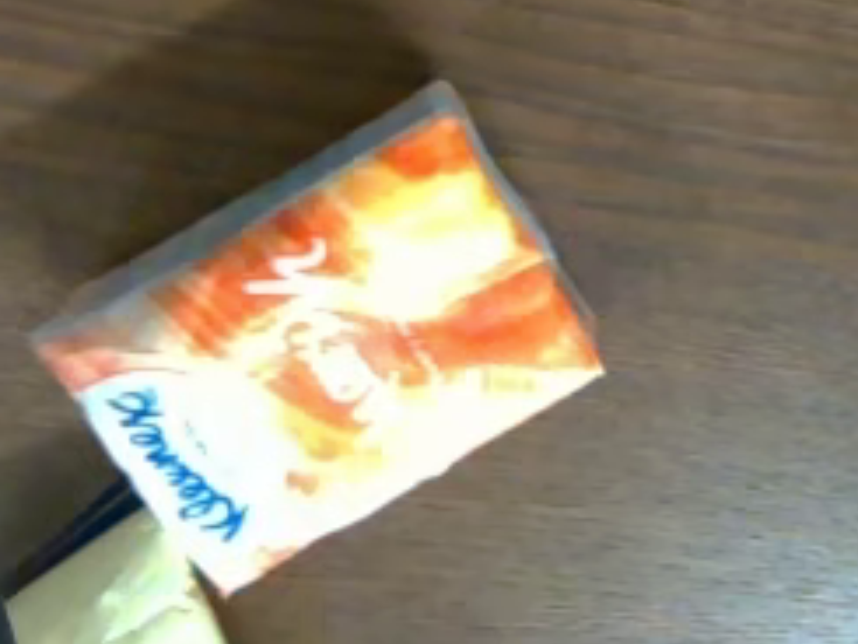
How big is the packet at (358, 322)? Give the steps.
True span ~ 7.3 cm
Endpoints: (116, 464), (530, 223)
Span in pixels = sqrt((530 - 116)**2 + (464 - 223)**2) = 479 px
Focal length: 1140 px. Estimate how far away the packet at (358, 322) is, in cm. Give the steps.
Distance from the camera = focal length * true span / span in pixels = 1140 * 7.3 / 479 = 17.4 cm
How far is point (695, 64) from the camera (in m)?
0.200
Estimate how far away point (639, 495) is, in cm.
21.7
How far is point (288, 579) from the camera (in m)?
0.213
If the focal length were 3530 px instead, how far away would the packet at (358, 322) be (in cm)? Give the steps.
Distance from the camera = focal length * true span / span in pixels = 3530 * 7.3 / 479 = 53.8 cm
